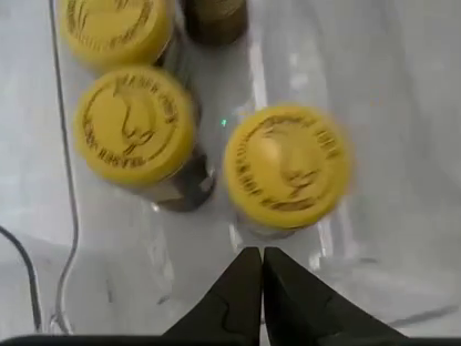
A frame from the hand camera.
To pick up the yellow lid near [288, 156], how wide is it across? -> 0.046 m.
